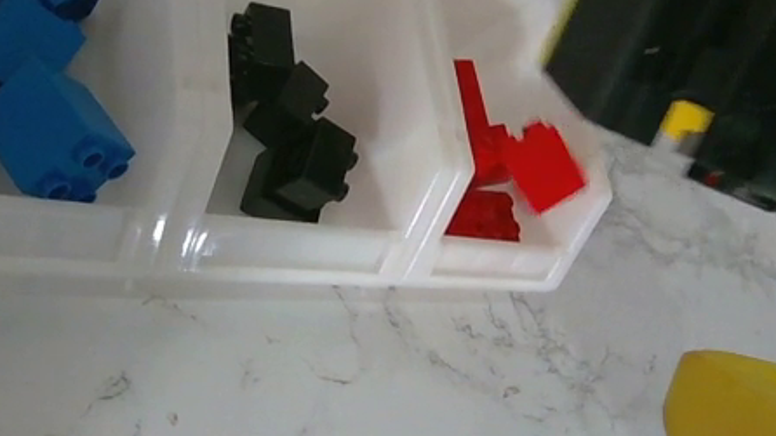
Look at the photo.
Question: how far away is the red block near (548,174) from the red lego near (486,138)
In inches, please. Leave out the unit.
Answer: 1.5

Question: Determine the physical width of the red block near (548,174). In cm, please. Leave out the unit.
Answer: 3.2

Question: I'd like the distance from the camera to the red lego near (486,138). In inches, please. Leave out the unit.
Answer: 14.6

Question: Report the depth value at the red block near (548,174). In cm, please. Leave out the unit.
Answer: 36.2

